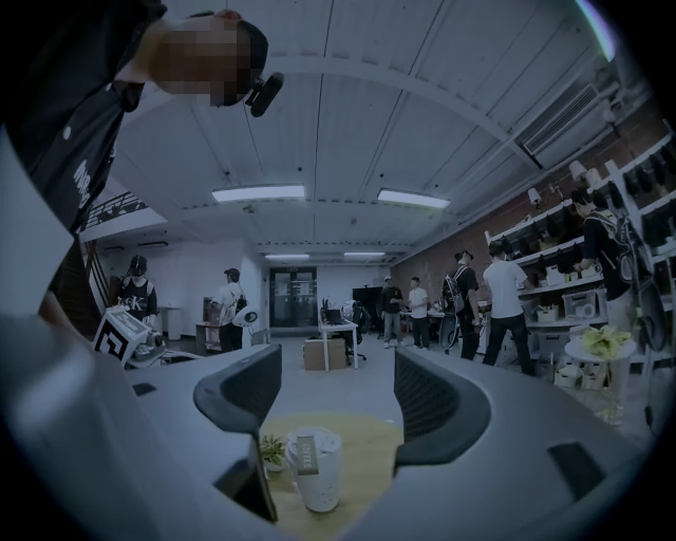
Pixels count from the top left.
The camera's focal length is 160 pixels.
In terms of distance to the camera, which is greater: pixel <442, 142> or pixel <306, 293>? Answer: pixel <306, 293>
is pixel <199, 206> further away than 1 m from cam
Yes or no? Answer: Yes
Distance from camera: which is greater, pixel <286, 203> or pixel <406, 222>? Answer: pixel <406, 222>
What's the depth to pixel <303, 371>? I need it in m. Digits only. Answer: 2.42
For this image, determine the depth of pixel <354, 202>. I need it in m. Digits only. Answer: 2.76
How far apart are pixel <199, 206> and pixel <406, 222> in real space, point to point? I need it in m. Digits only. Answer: 4.35
